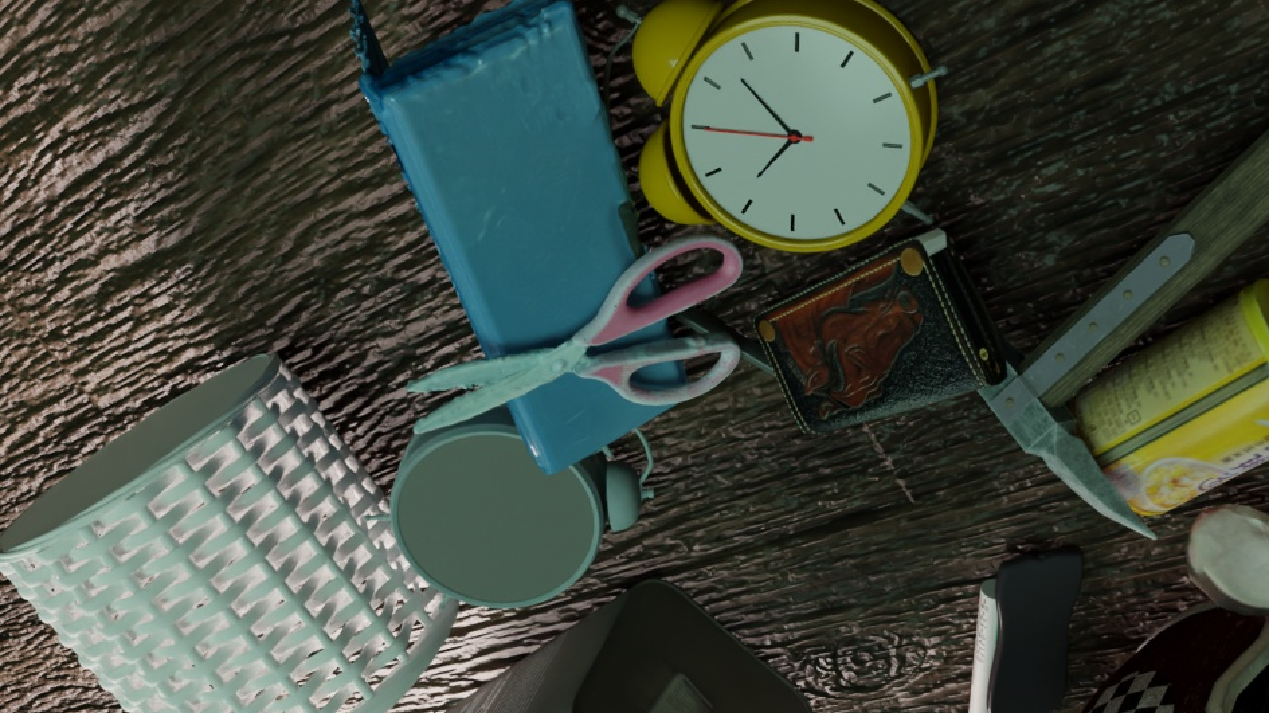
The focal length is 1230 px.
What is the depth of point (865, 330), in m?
0.558
